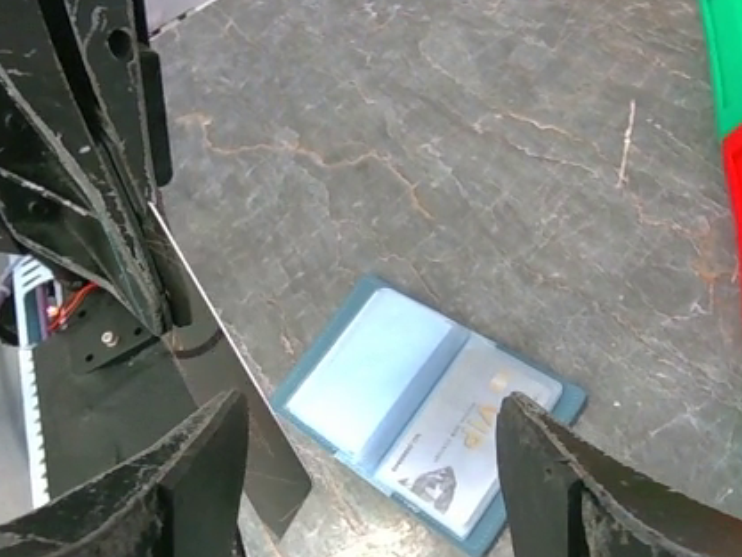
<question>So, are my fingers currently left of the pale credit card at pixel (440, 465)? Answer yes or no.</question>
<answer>Yes</answer>
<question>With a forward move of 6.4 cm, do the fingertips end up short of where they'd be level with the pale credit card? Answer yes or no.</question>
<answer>Yes</answer>
